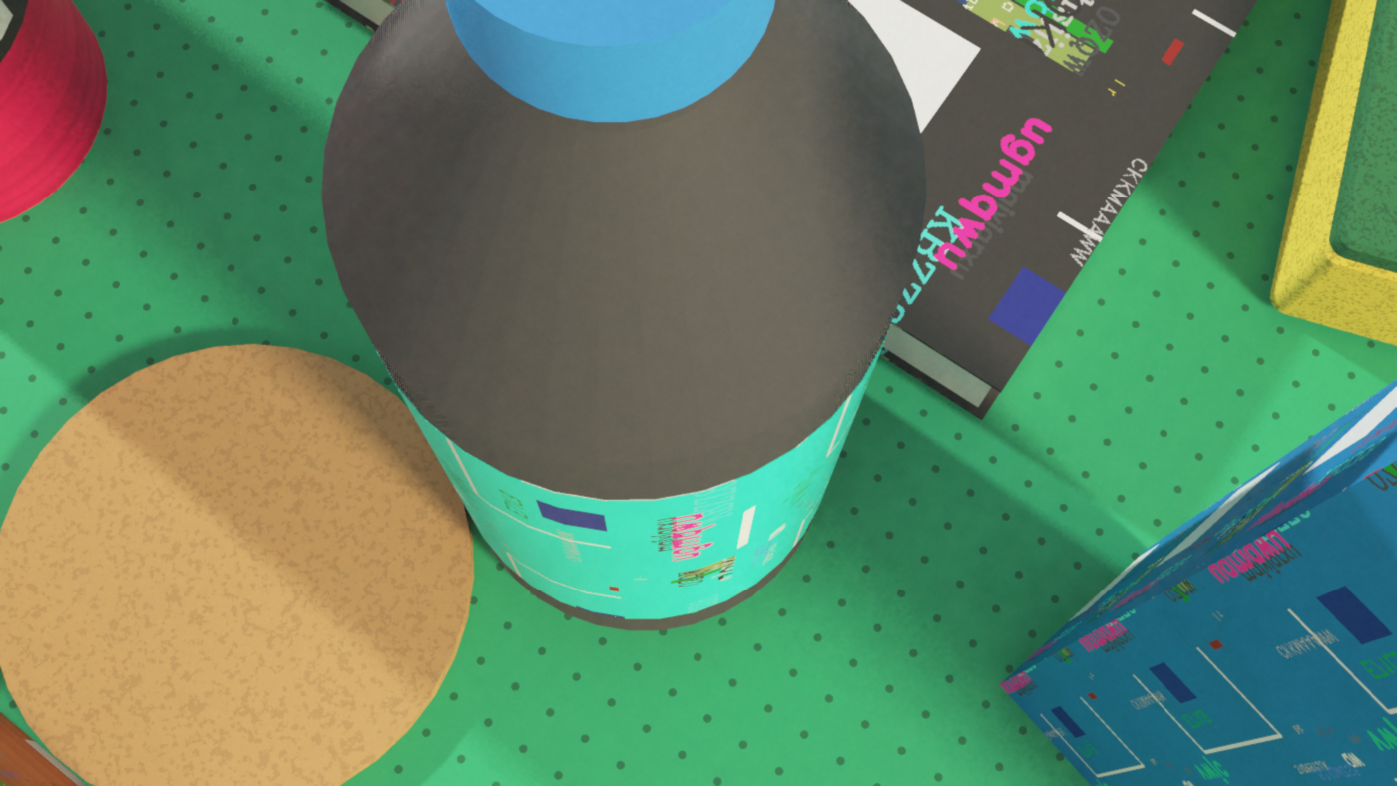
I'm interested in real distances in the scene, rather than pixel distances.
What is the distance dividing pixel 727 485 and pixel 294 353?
5.46 inches

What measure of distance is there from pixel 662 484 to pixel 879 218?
0.129ft

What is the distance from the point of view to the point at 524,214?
149 millimetres

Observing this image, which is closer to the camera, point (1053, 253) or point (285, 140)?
point (1053, 253)

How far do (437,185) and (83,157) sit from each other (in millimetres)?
190

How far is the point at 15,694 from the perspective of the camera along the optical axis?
0.279 metres

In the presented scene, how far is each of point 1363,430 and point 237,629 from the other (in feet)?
0.647

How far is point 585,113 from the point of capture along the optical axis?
133mm

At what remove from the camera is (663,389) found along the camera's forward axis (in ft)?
0.531

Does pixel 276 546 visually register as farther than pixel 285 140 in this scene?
No

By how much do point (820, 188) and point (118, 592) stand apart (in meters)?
0.183

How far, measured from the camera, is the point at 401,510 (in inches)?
11.41

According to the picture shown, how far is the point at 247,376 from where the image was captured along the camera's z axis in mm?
297

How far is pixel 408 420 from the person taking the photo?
29.5cm

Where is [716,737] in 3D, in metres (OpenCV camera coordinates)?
(0.003, 0.063, 0.282)

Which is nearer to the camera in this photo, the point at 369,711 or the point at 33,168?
the point at 369,711

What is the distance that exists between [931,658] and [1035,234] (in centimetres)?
8.2

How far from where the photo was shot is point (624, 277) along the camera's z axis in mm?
152

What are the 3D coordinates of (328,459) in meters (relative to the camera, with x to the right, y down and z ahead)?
(-0.070, 0.013, 0.292)

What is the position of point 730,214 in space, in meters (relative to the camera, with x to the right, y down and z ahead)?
(0.003, -0.017, 0.150)

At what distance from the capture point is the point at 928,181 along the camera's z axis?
0.294 meters
